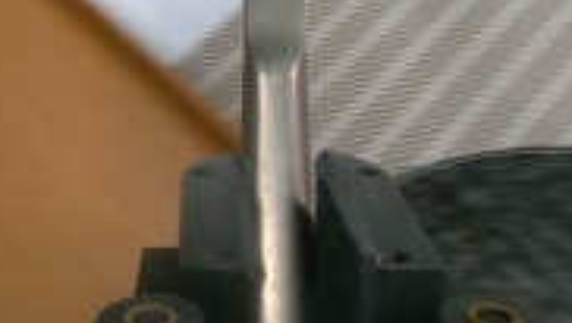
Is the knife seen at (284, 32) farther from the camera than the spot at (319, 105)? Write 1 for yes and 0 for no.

0

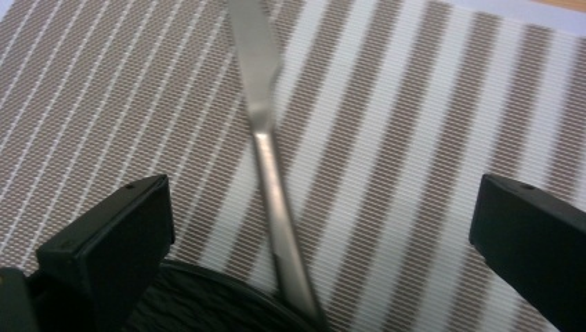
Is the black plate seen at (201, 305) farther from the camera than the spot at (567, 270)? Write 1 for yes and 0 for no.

1

